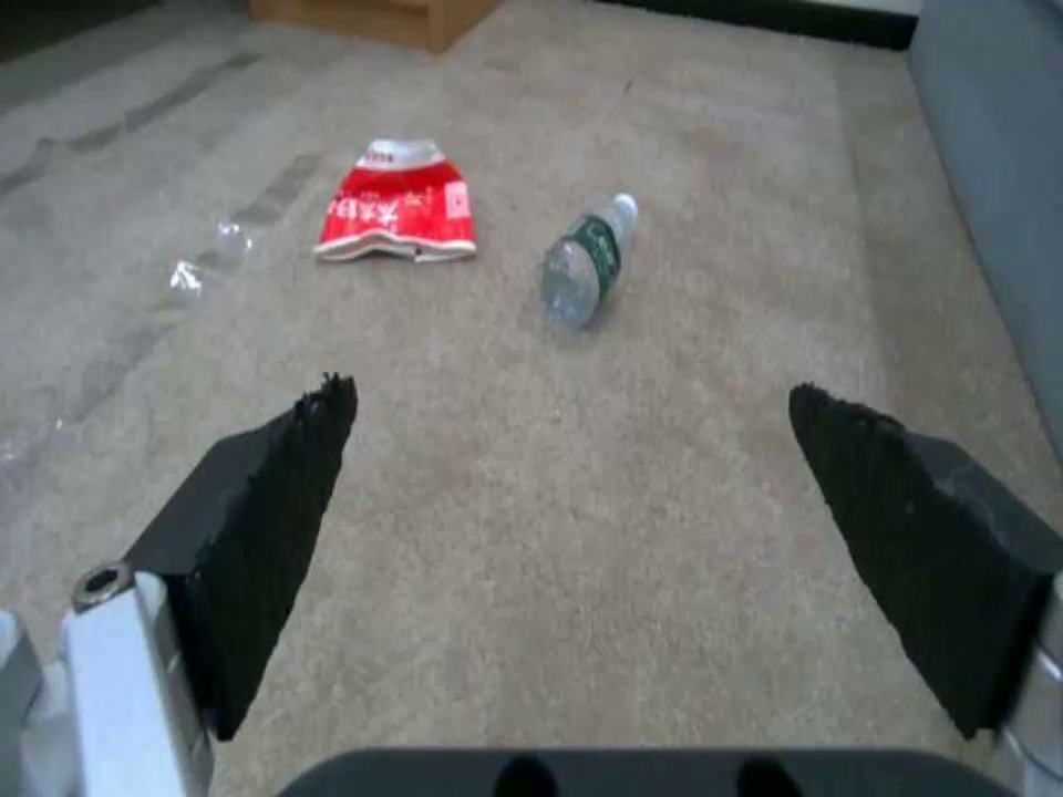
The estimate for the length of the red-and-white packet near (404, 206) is 14.6 centimetres.
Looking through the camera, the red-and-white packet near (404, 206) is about 56.6 centimetres away.
